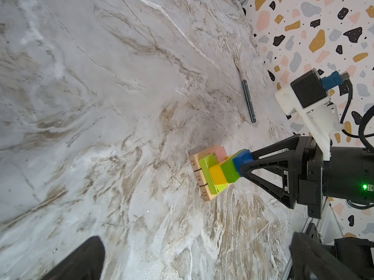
### Does the camera see the spot at pixel (364, 81) at a greater distance than the spot at pixel (130, 229)? (Y/N)
Y

### Pick the farther one: the spot at pixel (57, 68) or the tan bars located at (199, 177).
Looks like the tan bars located at (199, 177).

### What is the depth value of the blue cube located at (243, 159)?
28.0cm, roughly.

### Between the spot at pixel (203, 18) and the spot at pixel (331, 167), which is at greater depth?
The spot at pixel (203, 18), I'd say.

### Does the spot at pixel (206, 219) lie beyond 20cm of the camera? (Y/N)
Y

### How far does the spot at pixel (210, 21) lie from the point of view of this shot?
It's about 50.5cm away.

### Estimate the distance that separates the blue cube located at (243, 159) and the tan bars located at (199, 177).
About 8.4cm.

